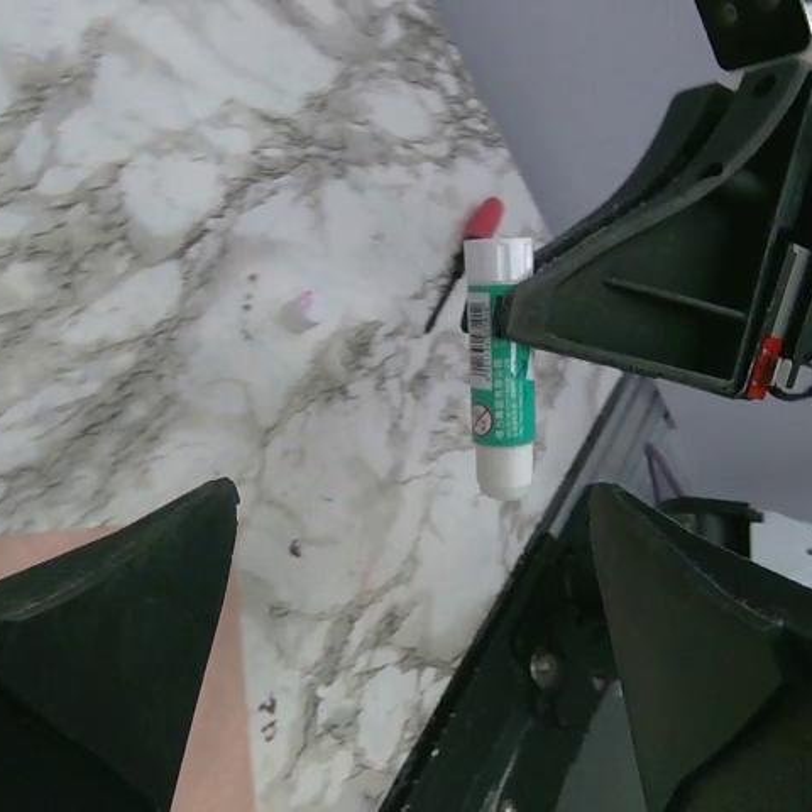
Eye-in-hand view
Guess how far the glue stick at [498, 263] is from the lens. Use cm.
approximately 19.1 cm
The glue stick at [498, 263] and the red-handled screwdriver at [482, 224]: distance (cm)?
approximately 38.3 cm
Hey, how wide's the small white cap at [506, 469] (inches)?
approximately 0.6 in
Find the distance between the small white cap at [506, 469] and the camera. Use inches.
approximately 7.9 in
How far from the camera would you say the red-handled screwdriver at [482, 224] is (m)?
approximately 0.556 m
